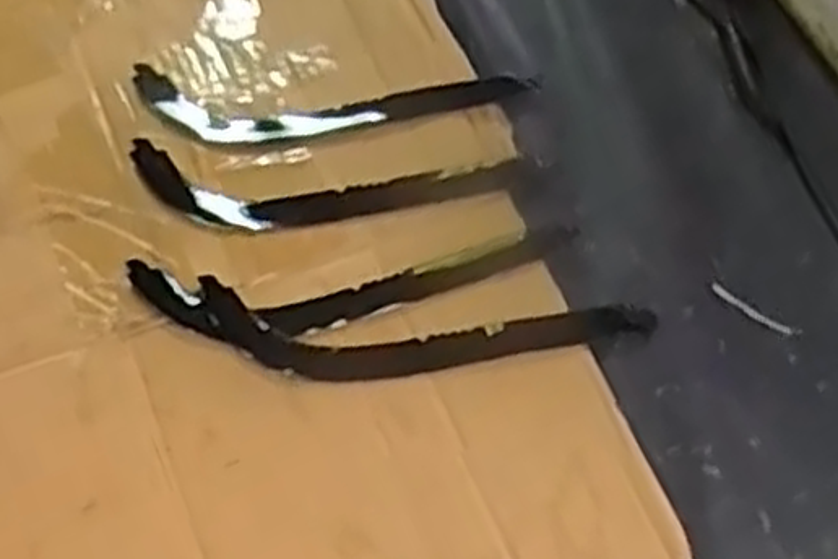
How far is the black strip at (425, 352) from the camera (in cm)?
55.4
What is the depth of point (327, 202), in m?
0.584
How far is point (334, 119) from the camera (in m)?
0.606
